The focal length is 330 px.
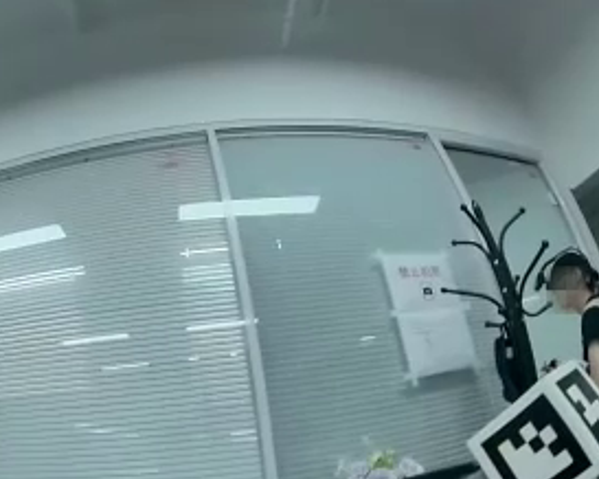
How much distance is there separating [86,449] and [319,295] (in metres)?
0.916

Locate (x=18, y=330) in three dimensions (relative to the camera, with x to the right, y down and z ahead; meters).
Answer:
(-0.898, 0.244, 0.790)

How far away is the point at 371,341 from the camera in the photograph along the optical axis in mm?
1144

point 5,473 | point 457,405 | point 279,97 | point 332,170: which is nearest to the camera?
point 5,473

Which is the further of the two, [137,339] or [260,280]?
[260,280]

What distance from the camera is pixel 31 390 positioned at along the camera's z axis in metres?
0.708

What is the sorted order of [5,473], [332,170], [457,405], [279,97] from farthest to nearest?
[279,97] > [332,170] > [457,405] > [5,473]

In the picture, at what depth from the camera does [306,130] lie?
5.119ft

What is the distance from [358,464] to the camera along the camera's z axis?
26.61 inches

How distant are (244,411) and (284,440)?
153 millimetres

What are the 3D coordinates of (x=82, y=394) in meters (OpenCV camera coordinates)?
(-0.630, 0.440, 0.758)

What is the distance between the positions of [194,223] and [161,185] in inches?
8.49

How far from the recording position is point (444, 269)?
1.372 meters

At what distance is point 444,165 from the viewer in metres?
1.705

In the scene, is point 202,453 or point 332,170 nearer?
point 202,453

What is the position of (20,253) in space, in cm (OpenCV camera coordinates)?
(-97.3, -2.1, 93.2)

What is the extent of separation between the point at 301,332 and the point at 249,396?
0.275 meters

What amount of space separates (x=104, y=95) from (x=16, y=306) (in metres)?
1.080

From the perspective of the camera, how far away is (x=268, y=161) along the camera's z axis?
1420 millimetres

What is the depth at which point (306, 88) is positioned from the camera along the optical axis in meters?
1.710

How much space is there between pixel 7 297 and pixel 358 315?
123.8 cm

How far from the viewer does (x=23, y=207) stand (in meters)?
1.034
